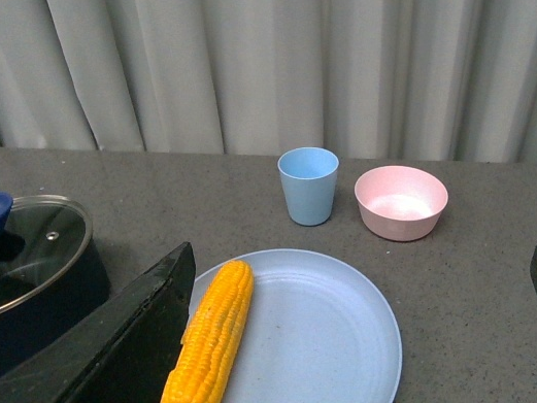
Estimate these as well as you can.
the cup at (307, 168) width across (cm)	6.6
